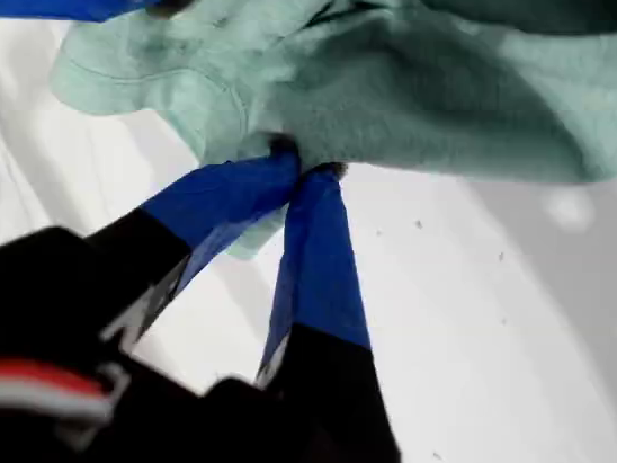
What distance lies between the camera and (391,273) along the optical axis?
11.01 inches

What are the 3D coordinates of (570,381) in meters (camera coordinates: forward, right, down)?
(0.240, 0.110, 0.063)

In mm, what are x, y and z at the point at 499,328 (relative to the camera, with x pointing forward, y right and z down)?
(253, 85, 43)

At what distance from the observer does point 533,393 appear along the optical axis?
0.251 meters

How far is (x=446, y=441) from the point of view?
0.924ft

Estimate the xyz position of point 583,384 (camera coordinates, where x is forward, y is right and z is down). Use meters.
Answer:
(0.237, 0.114, 0.064)

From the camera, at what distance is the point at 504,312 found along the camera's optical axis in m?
0.249

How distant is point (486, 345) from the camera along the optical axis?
0.258 meters

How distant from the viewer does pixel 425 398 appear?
11.15 inches

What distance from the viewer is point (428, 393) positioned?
282 millimetres

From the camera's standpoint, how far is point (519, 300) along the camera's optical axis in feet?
0.802

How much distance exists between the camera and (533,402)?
0.252m
